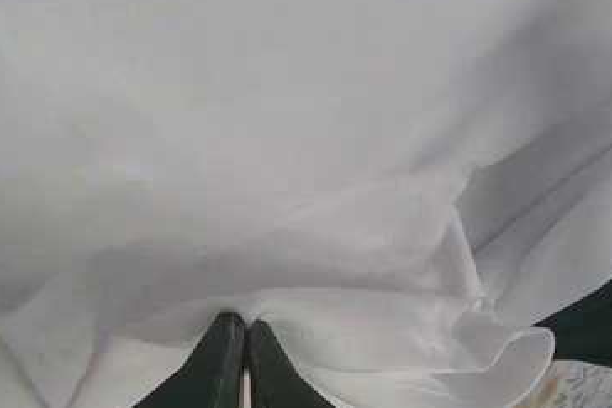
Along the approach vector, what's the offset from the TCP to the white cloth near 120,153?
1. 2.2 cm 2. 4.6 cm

2. 4.6 cm

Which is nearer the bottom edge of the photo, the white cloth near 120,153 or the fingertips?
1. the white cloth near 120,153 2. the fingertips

2. the fingertips

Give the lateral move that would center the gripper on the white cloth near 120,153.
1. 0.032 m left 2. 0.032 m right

1. 0.032 m left

